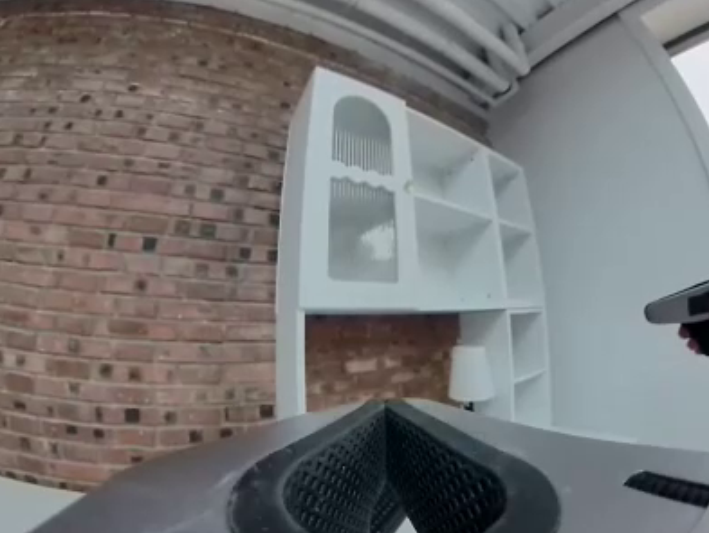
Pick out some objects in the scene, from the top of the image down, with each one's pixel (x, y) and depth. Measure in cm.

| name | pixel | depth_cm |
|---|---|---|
| white cabinet | [388, 206] | 68.5 |
| white table lamp | [469, 378] | 83.1 |

